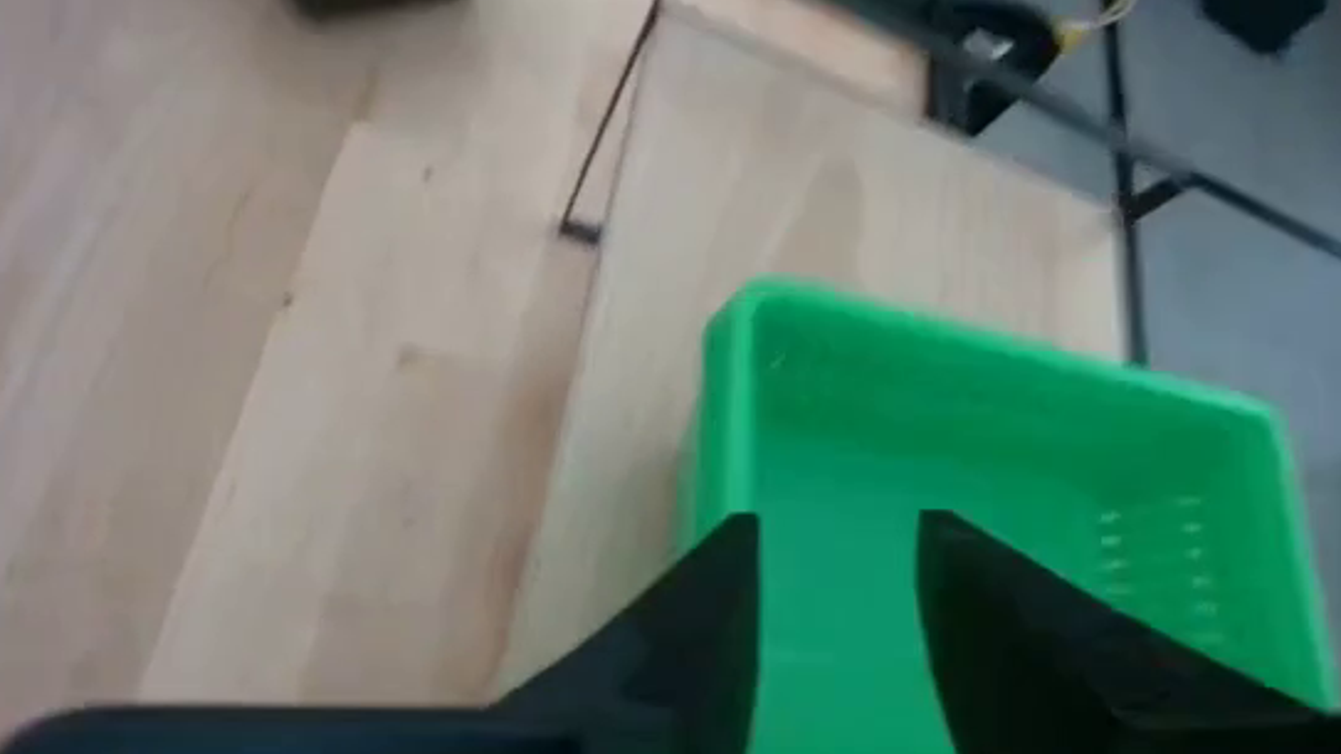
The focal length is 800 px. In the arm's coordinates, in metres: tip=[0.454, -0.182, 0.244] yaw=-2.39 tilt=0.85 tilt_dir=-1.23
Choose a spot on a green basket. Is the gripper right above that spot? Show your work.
Green basket: at (885, 414)
Spot straight below the gripper: (529, 671)
Offset right in the picture ≈ 0.045 m
Offset up in the picture ≈ 0.047 m
Picture right, in the arm's axes = (cos(yaw), sin(yaw)) = (cos(-2.39), sin(-2.39)) = (-0.731, -0.683)
Picture up, in the arm's axes = (-sin(yaw), cos(yaw)) = (0.683, -0.731)
Move = offset right × picture right + offset up × picture up = 0.045 × (-0.731, -0.683) + 0.047 × (0.683, -0.731) = (-0.001, -0.065) m
New position = tip + move = (0.454, -0.182) + (-0.001, -0.065) = (0.453, -0.247) m
Distance to move = √((-0.001)² + (-0.065)²) = 0.065 m
Lined up (within 0.02 m)? 0.065 ≥ 0.02, so no
